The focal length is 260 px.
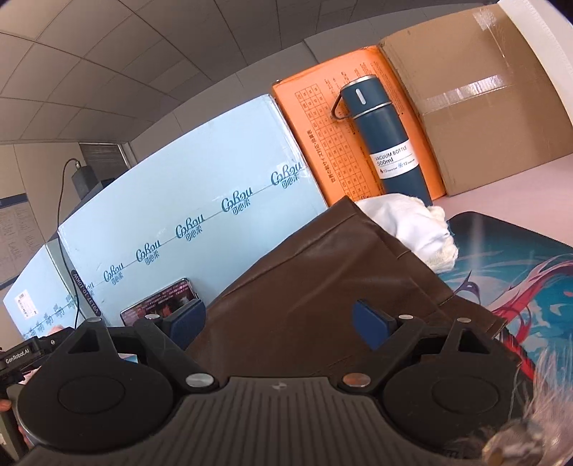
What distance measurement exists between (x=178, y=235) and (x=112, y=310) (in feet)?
0.69

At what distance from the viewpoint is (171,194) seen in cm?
40.6

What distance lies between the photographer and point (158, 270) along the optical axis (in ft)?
1.40

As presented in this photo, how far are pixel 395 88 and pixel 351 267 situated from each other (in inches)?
13.26

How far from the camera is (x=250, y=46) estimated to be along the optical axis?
9.707 ft

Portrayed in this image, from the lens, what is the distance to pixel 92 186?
46.7cm

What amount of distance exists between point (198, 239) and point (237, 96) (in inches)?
155.74

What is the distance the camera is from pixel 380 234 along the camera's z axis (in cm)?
21.3

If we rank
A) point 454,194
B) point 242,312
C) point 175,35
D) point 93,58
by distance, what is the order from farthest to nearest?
1. point 175,35
2. point 93,58
3. point 454,194
4. point 242,312

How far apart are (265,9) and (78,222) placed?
311.4cm

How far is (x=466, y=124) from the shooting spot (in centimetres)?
31.0

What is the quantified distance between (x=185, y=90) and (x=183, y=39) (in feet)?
4.40

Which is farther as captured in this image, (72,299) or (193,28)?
(193,28)

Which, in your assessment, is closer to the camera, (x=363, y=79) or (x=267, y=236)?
(x=363, y=79)

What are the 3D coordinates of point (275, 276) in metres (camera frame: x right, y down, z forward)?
(-0.001, 0.034, 0.247)

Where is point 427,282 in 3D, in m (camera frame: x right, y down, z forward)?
(0.109, 0.031, 0.171)

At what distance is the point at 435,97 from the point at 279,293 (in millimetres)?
366

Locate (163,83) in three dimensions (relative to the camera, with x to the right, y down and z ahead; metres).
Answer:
(-1.483, -2.031, 2.850)

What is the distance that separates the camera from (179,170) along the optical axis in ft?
1.31

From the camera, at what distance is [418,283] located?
0.17 m

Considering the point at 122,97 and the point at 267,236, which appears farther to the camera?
the point at 122,97

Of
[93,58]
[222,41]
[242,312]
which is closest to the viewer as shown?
[242,312]

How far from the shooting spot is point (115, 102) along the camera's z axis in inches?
100.91
